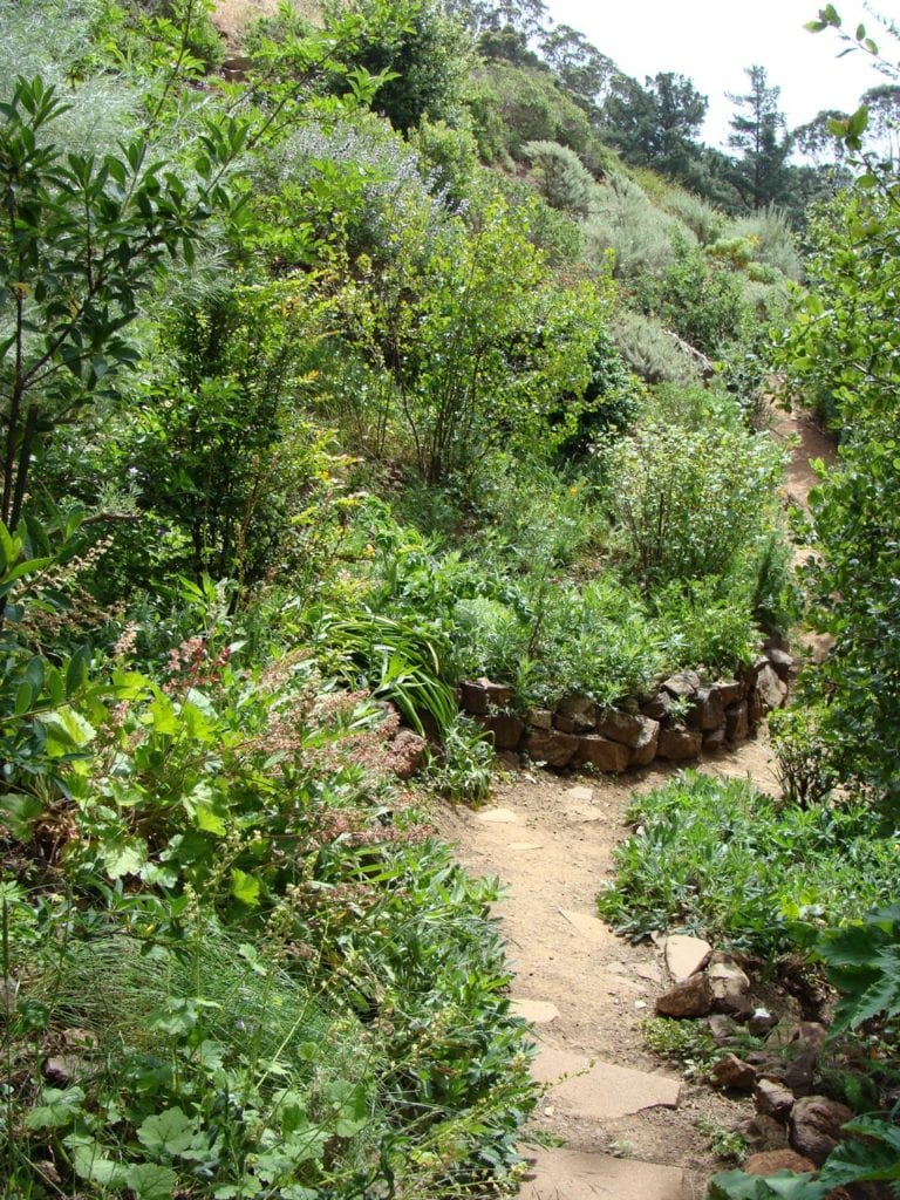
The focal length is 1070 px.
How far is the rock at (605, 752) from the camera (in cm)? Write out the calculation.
Endpoints: (578, 746), (628, 764)
Physical size: about 30.8 cm
Size in pixels = sqrt((628 - 578)^2 + (764 - 746)^2) = 53 px
Depth = focal length * physical size / size in pixels = 1070 * 30.8 / 53 = 621.8 cm
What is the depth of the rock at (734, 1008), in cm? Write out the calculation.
Endpoints: (711, 1008), (752, 1008)
Physical size: about 13.7 cm
Size in pixels = 752 - 711 = 41 px
Depth = focal length * physical size / size in pixels = 1070 * 13.7 / 41 = 357.5 cm
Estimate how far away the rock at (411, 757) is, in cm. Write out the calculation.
Endpoints: (406, 729), (406, 780)
Physical size: about 22.8 cm
Size in pixels = 780 - 729 = 51 px
Depth = focal length * physical size / size in pixels = 1070 * 22.8 / 51 = 478.4 cm
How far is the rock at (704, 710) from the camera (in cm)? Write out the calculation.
Endpoints: (705, 687), (705, 732)
Physical size: about 28.4 cm
Size in pixels = 732 - 687 = 45 px
Depth = focal length * physical size / size in pixels = 1070 * 28.4 / 45 = 675.3 cm
